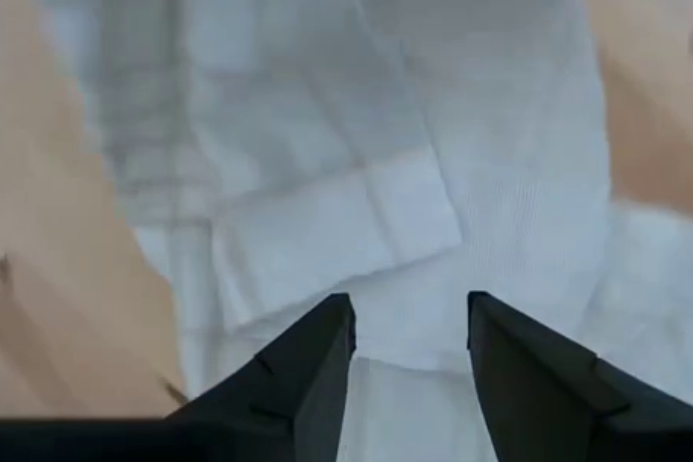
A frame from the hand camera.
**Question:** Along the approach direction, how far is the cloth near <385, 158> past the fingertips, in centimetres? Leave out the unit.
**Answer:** 14.7

